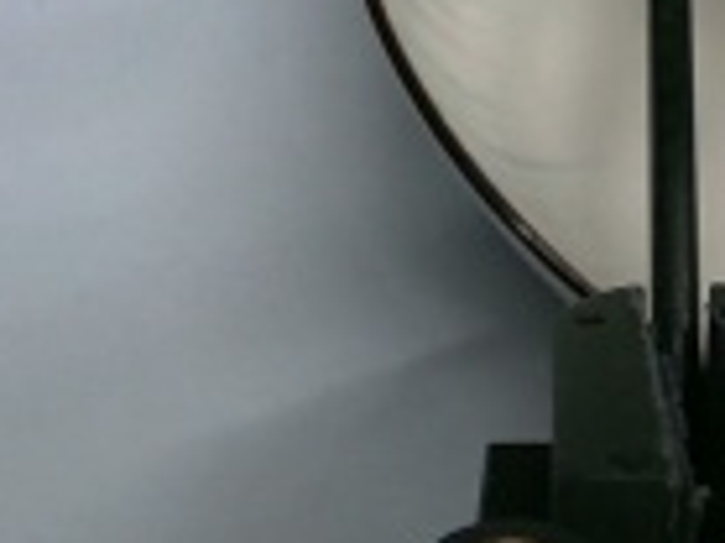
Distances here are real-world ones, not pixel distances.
Between the point at (279, 206) and the point at (378, 409), the distance is 0.033 m.
In camera coordinates, the point at (18, 404) has a depth of 0.141 m.
Measured from the camera, the point at (706, 211) is 0.147 m away.
The actual distance between the point at (18, 404) and the point at (706, 211) is close to 0.089 m.
In camera coordinates, the point at (7, 373) has a depth of 0.143 m.
The point at (159, 2) lies at roughly 0.174 m from the camera.
From the viewpoint of this photo, the point at (279, 206) is 0.155 m away.
